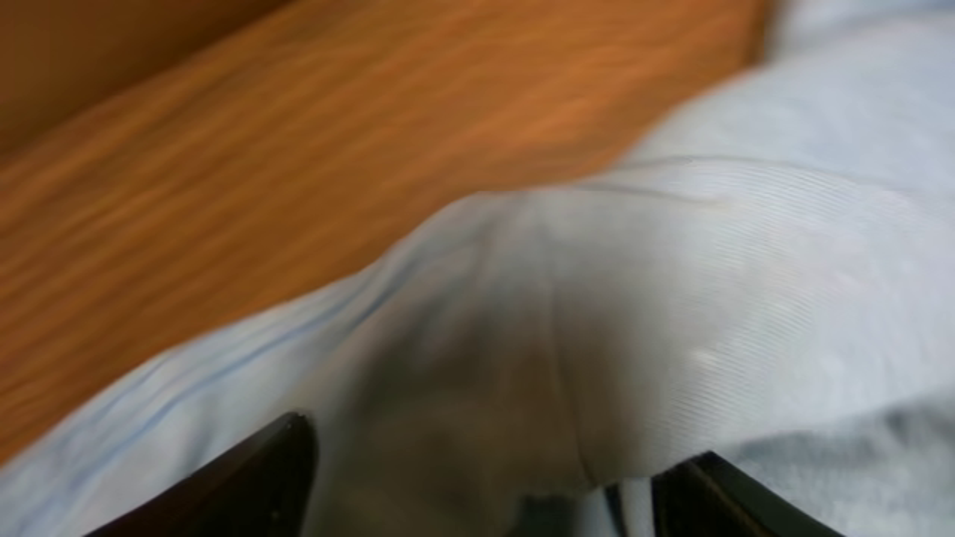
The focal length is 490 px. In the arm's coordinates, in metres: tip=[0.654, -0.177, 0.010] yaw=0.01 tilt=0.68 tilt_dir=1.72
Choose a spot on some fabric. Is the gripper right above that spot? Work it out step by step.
Fabric: pixel (637, 318)
Spot straight below the gripper: (481, 433)
Gap right in the picture ≈ 0.036 m
Gap up in the picture ≈ 0.026 m
Picture right, in the arm's axes = (cos(yaw), sin(yaw)) = (cos(0.01), sin(0.01)) = (1.000, 0.010)
Picture up, in the arm's axes = (-sin(yaw), cos(yaw)) = (-0.010, 1.000)
Move = gap right × picture right + gap up × picture up = 0.036 × (1.000, 0.010) + 0.026 × (-0.010, 1.000) = (0.036, 0.026) m
Goal = tip + move = (0.654, -0.177) + (0.036, 0.026) = (0.690, -0.151) m
Length of the move = √(0.036² + 0.026²) = 0.044 m
Lined up (within 0.02 m)? 0.044 ≥ 0.02, so no
